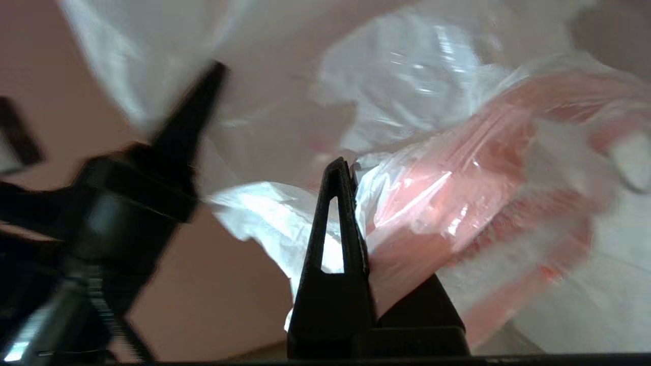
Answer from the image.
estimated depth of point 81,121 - 20 inches
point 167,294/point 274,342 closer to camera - Point 167,294
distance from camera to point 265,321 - 27 inches
